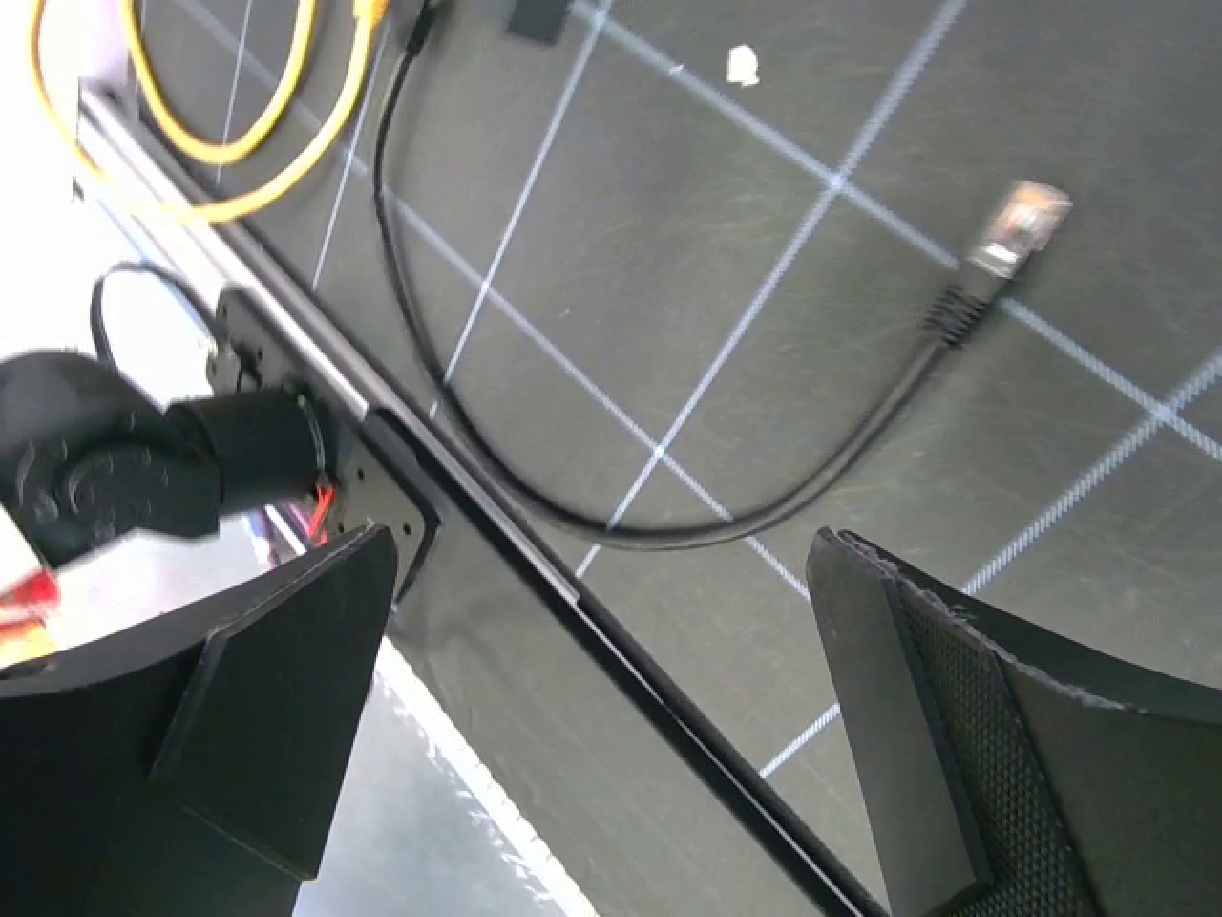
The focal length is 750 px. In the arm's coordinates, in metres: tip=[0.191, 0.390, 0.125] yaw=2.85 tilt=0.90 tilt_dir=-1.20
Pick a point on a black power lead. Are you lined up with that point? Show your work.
Black power lead: at (1033, 209)
Spot straight below the gripper: (821, 456)
Error right in the picture ≈ 0.054 m
Error up in the picture ≈ 0.071 m
Picture right, in the arm's axes = (cos(yaw), sin(yaw)) = (cos(2.85), sin(2.85)) = (-0.958, 0.287)
Picture up, in the arm's axes = (-sin(yaw), cos(yaw)) = (-0.287, -0.958)
Move = error right * picture right + error up * picture up = 0.054 * (-0.958, 0.287) + 0.071 * (-0.287, -0.958) = (-0.072, -0.053) m
Goal = tip + move = (0.191, 0.390) + (-0.072, -0.053) = (0.119, 0.337) m
Distance to move = sqrt((-0.072)^2 + (-0.053)^2) = 0.089 m
Lined up (within 0.02 m)? 0.089 >= 0.02, so no
